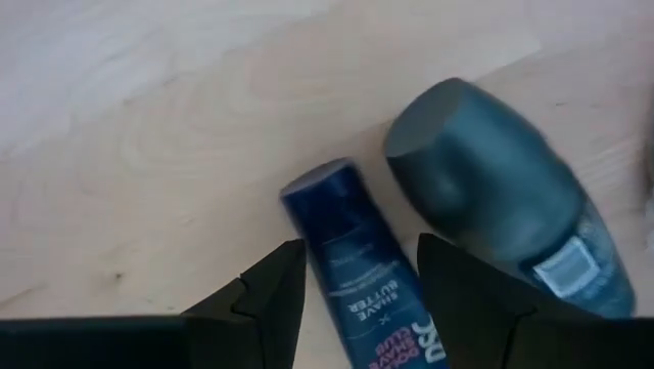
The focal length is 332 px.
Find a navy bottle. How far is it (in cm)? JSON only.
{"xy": [353, 261], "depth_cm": 11.1}
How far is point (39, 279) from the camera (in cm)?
12.7
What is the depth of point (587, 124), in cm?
12.7
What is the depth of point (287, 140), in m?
0.124
